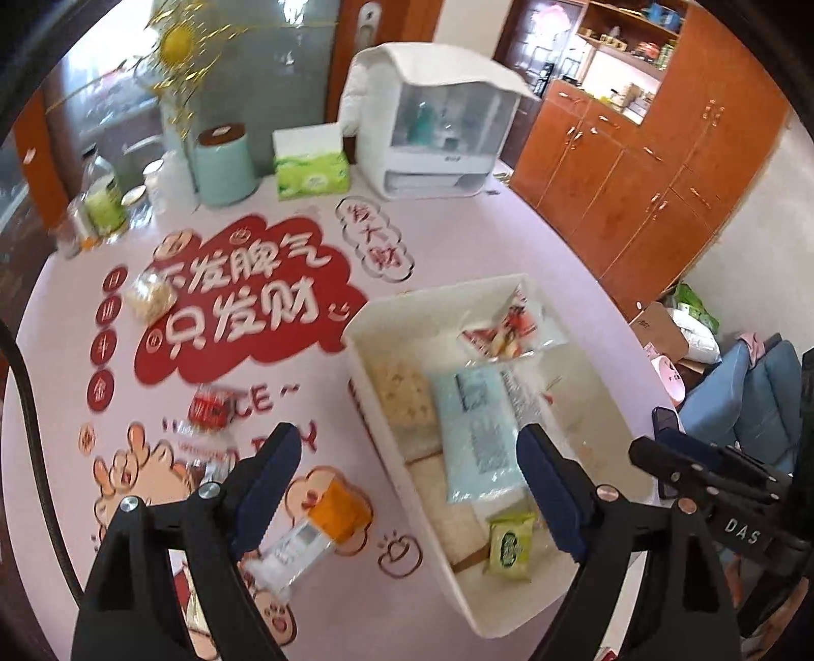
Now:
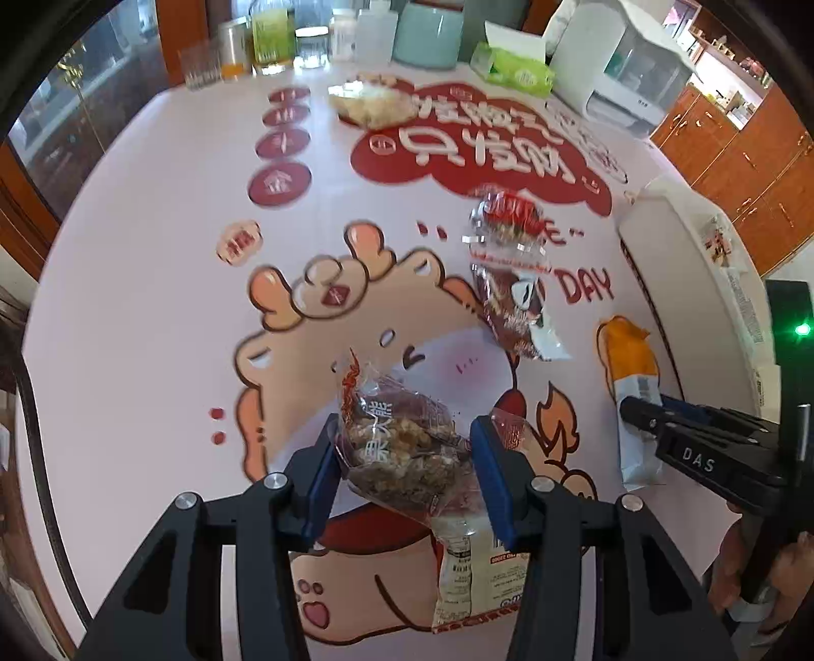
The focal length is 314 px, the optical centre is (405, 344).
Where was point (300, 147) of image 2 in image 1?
[111, 352]
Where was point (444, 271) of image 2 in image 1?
[173, 457]
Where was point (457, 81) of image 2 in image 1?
[246, 215]
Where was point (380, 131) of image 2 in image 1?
[155, 325]
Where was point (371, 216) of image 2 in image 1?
[140, 418]
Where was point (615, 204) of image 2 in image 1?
hidden
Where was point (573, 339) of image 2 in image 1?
hidden
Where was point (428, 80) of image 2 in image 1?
[218, 226]
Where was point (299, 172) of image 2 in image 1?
[109, 379]
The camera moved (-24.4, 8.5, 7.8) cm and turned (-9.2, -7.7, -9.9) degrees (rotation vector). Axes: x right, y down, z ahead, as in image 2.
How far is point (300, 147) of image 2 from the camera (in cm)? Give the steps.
Match in image 1: (111, 352)
Lens distortion: too large to triangulate
Depth ≈ 24.2 cm
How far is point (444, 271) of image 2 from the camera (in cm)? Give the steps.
Match in image 1: (173, 457)
Lens distortion: too large to triangulate
Depth ≈ 20.9 cm
